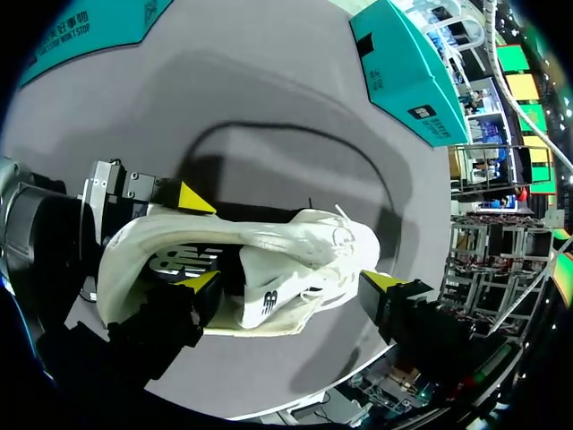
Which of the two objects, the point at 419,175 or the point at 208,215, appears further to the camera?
the point at 419,175

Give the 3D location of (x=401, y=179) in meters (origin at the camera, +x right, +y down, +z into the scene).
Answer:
(0.235, -0.056, 0.351)

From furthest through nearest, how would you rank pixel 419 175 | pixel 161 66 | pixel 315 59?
1. pixel 419 175
2. pixel 315 59
3. pixel 161 66

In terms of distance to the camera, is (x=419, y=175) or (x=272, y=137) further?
(x=419, y=175)

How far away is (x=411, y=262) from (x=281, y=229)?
422 millimetres

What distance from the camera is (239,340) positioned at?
191 mm

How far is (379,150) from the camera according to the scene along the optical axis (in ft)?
1.020

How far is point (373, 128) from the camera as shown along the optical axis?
1.001 ft

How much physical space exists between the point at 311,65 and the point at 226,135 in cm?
18.5

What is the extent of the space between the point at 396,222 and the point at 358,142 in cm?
17.9

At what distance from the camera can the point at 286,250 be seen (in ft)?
0.415

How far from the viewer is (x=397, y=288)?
0.246 ft

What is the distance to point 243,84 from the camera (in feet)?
0.631

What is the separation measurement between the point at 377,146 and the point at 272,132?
0.671ft

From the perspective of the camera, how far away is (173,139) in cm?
15.9

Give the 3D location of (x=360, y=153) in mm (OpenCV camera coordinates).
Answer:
(112, -85, 284)

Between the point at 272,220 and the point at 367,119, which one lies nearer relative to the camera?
the point at 272,220

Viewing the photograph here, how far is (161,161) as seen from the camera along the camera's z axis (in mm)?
155

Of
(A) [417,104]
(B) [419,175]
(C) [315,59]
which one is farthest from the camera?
(B) [419,175]

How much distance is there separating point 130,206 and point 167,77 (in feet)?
0.492

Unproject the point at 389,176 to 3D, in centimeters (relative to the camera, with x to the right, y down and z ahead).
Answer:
(18.8, -5.8, 32.5)

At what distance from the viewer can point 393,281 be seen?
86 mm

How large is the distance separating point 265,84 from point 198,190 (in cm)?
15.5
